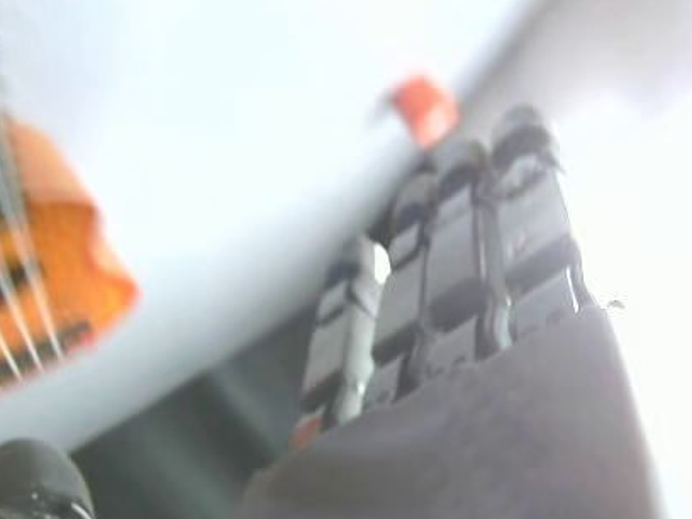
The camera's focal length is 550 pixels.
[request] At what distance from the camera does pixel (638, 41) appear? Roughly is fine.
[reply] Its depth is about 36 cm.
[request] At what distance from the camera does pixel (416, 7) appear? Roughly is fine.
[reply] Its depth is about 27 cm.
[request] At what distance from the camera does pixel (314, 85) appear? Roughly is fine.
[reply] Its depth is about 28 cm.
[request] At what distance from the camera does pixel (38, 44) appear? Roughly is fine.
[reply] Its depth is about 15 cm.
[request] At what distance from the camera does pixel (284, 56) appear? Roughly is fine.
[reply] Its depth is about 24 cm.
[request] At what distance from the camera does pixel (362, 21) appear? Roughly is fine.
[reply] Its depth is about 25 cm.
